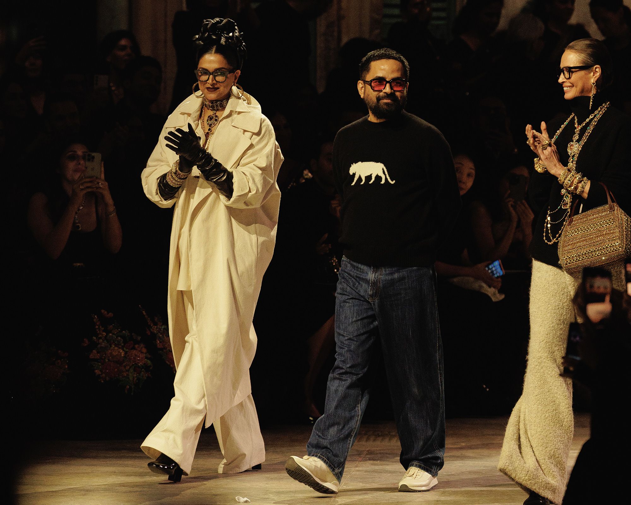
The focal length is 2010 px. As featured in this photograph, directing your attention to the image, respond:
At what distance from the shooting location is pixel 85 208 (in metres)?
12.0

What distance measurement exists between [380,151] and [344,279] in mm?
594

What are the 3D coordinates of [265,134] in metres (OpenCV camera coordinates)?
(-0.23, -0.53, 9.08)

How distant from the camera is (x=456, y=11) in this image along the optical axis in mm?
18368

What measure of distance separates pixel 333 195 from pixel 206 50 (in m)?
3.72

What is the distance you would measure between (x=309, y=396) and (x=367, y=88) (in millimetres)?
3844

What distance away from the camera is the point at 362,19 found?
17928 mm

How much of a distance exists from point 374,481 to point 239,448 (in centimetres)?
66

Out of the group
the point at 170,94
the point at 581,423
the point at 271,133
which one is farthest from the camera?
the point at 170,94

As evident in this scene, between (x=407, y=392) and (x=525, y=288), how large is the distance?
16.2ft

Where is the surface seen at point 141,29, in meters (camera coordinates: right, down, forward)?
(-1.46, -1.86, 16.82)

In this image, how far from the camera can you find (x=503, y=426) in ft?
39.1

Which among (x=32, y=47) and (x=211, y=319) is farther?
(x=32, y=47)

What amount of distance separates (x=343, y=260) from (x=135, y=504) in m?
1.54

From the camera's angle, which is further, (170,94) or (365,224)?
(170,94)

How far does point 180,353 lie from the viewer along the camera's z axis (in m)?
9.20

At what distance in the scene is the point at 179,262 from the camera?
9.17 meters

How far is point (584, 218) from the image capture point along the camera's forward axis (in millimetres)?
7412

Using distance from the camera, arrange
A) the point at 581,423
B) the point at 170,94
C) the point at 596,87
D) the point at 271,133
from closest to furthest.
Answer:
the point at 596,87 → the point at 271,133 → the point at 581,423 → the point at 170,94

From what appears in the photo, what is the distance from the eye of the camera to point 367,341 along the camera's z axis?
844 centimetres

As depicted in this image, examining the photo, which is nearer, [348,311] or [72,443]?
[348,311]

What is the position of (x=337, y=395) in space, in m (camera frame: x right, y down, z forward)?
(0.09, 0.59, 8.33)

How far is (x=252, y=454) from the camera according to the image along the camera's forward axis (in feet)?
30.1
